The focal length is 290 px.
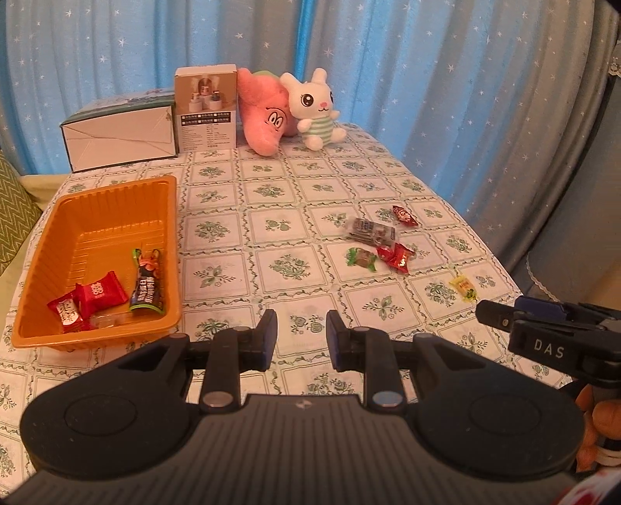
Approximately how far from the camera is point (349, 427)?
51 millimetres

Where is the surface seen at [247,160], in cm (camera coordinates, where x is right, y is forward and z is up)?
(-11.8, 58.7, 18.0)

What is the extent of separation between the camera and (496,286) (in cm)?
39.6

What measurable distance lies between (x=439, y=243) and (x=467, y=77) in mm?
660

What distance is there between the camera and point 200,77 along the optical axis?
1.621ft

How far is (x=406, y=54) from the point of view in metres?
0.719

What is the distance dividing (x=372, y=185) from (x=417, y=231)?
0.139m

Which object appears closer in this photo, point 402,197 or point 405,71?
point 402,197

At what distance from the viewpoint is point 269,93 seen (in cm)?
58.2

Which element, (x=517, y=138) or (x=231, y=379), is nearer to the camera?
(x=231, y=379)

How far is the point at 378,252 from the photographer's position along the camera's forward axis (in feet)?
1.346

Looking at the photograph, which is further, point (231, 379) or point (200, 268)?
point (200, 268)

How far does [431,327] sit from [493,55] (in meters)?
0.953

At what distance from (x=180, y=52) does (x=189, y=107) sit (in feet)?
1.258

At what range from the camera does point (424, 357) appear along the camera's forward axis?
0.078 m

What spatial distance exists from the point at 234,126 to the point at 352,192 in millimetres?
300

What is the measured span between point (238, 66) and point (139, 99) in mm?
339

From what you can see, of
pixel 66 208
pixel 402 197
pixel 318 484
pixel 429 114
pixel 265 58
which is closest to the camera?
pixel 318 484

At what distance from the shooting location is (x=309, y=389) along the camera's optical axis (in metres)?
0.270

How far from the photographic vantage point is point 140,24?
584 mm

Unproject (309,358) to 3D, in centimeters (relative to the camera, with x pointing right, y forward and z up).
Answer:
(0.8, 29.5, -12.1)

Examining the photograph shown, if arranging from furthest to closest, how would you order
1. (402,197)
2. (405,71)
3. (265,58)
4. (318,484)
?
(405,71)
(265,58)
(402,197)
(318,484)

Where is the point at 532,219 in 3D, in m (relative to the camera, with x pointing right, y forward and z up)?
(1.060, 1.023, 0.119)
